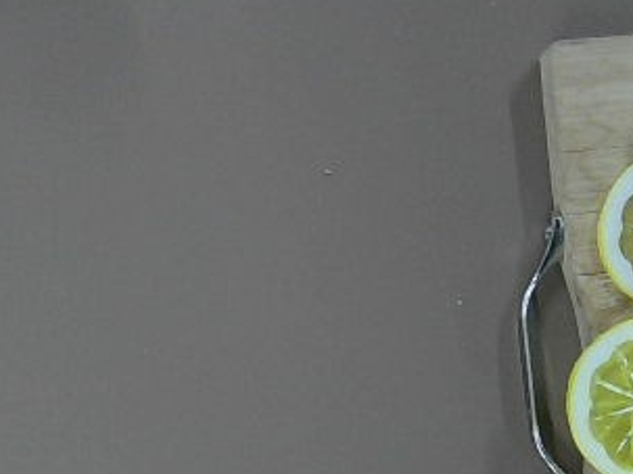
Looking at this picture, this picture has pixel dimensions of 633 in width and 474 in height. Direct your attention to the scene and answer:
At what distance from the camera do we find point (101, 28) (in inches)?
14.56

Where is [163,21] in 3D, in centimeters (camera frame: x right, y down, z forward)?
(-5.8, -8.1, 37.1)

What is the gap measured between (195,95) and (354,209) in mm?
74

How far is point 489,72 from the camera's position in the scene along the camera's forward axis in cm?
37.2

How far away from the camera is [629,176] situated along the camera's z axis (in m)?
0.350

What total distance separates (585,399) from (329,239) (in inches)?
4.26

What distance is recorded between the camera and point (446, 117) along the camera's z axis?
0.371 metres

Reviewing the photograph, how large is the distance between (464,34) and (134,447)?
0.199 m

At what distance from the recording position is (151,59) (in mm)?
369

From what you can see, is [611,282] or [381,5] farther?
[381,5]

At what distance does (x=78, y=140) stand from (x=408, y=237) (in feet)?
0.424

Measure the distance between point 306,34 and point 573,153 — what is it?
10.8 centimetres

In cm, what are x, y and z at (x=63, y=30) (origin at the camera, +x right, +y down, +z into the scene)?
(-9.6, -7.8, 36.9)

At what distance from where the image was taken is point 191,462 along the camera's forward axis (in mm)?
357

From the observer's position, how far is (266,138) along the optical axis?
368mm

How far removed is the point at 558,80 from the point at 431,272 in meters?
0.083

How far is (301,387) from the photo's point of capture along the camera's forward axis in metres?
0.361

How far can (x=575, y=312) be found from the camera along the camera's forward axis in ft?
1.187

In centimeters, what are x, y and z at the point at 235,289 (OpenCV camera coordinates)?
(-3.1, 2.0, 36.3)
